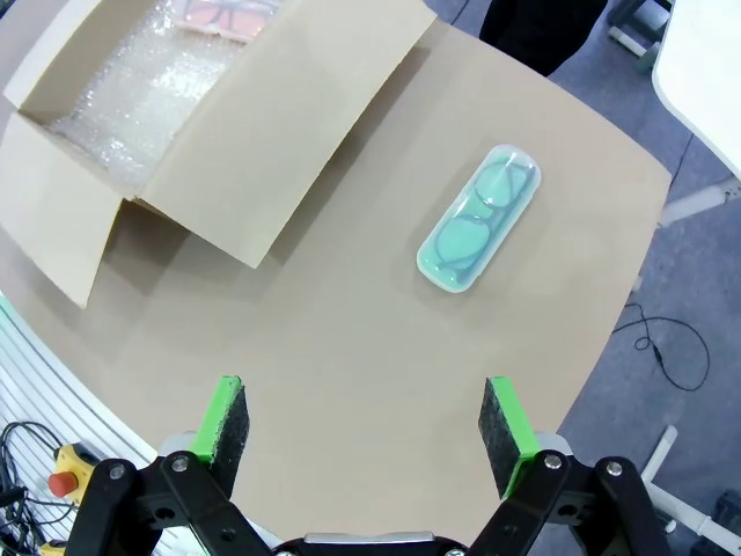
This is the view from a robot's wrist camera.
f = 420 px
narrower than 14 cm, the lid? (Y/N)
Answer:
Y.
